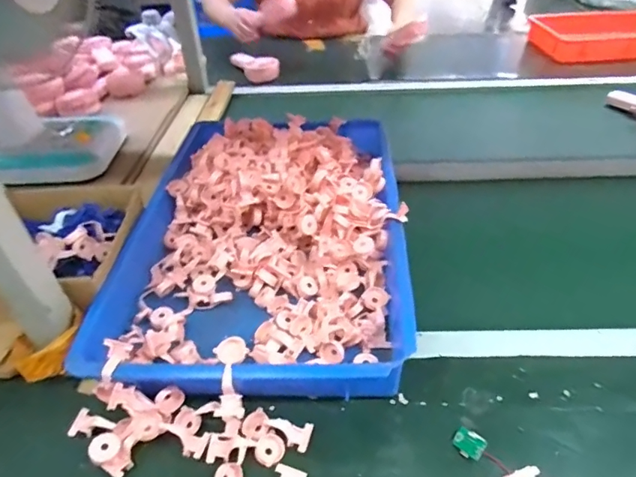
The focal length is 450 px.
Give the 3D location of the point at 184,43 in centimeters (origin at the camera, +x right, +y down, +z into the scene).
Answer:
(-31.0, -45.5, 104.7)

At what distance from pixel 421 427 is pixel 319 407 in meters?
0.112

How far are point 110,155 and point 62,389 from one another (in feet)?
1.540

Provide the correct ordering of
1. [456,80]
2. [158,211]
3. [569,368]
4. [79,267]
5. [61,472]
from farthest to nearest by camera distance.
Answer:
[456,80], [158,211], [79,267], [569,368], [61,472]

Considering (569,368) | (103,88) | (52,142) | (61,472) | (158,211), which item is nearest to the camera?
(61,472)

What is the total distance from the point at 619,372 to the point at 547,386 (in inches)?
3.31

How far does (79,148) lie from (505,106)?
1051 mm

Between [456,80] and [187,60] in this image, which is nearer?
[187,60]

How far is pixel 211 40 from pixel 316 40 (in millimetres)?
356

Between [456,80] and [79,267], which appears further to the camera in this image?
[456,80]

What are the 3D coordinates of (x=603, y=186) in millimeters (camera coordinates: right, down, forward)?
(587, -107, 925)

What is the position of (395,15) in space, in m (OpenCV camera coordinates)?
(0.228, -0.654, 1.317)

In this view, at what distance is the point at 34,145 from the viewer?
0.789 m

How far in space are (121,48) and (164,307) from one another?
38.57 inches

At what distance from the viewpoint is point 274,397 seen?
500 millimetres

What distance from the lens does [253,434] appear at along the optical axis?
475mm

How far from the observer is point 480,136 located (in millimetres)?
1284

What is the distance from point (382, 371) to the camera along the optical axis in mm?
444

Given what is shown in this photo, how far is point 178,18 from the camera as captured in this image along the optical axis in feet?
3.319

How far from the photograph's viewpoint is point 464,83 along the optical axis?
3.965 ft

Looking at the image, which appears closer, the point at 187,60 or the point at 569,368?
the point at 569,368

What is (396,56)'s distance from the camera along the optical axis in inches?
47.15

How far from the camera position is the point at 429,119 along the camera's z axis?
1.258m
